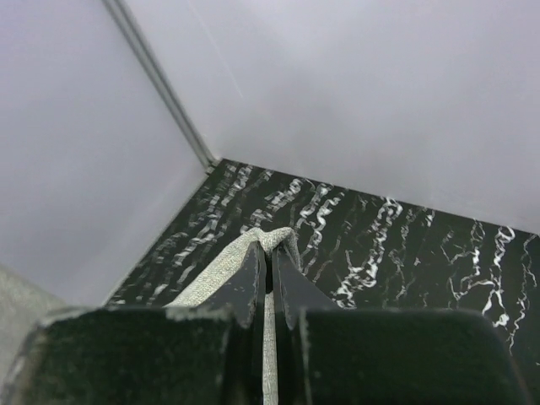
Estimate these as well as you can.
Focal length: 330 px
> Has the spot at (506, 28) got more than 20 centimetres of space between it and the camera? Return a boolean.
True
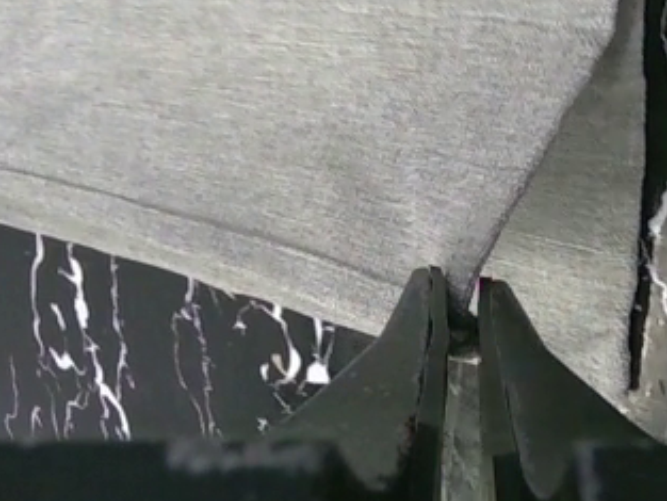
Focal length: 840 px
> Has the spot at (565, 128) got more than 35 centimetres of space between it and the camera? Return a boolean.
False
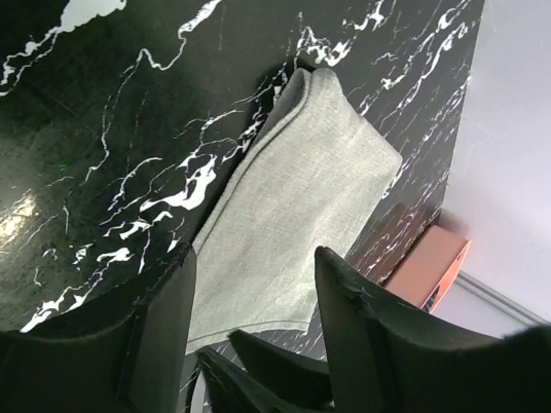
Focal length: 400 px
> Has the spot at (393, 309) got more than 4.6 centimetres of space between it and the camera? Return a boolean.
True
